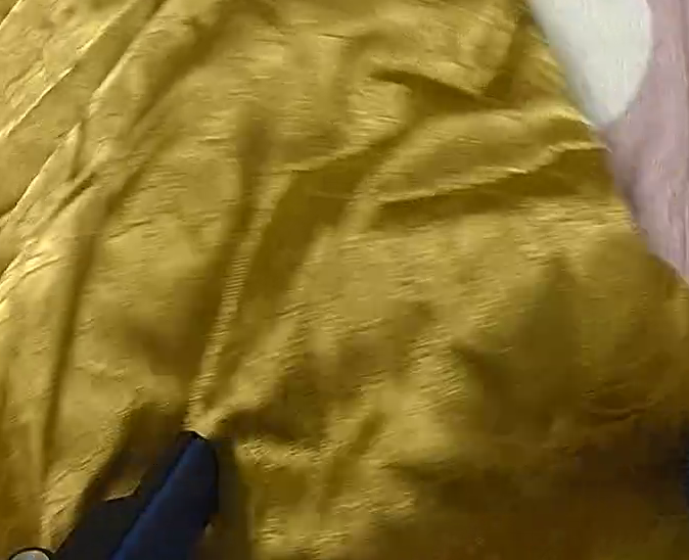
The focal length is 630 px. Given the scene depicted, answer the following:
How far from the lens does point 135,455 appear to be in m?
0.163

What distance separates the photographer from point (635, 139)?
0.162 m

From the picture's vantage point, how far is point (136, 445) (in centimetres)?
16.3

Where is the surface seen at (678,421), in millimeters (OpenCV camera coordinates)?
(77, 34, 129)

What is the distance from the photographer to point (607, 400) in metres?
0.134

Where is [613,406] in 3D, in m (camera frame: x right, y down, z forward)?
(0.061, 0.030, 0.133)

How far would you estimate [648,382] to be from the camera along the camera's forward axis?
132mm

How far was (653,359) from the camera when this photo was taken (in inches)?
5.21

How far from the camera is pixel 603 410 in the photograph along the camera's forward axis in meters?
0.134

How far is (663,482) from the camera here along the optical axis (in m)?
0.133

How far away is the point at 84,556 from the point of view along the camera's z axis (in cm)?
8.6
